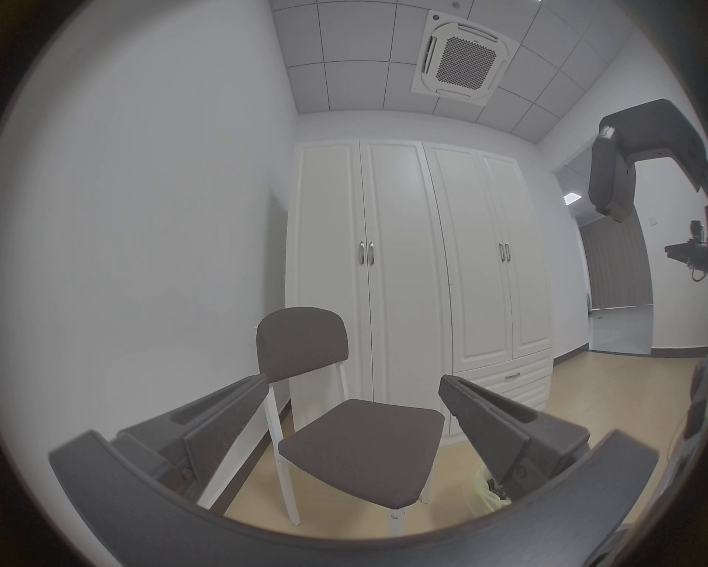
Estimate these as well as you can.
Measured from the camera, the point at [246, 189] is 0.880 m away.
The scene depth at the point at [475, 250] is 0.912 m.
The point at [390, 126] lies at roughly 1.675 m from the camera.
Taking depth into account, the point at [250, 282] and the point at [475, 250] are 1.204 m apart.
Along the camera's viewing axis, the point at [500, 358] is 0.842 m out.
Going straight from the point at [390, 126] to the point at [500, 358] covers 2.288 m.
The range from the camera to the point at [349, 416] is 0.546 m.
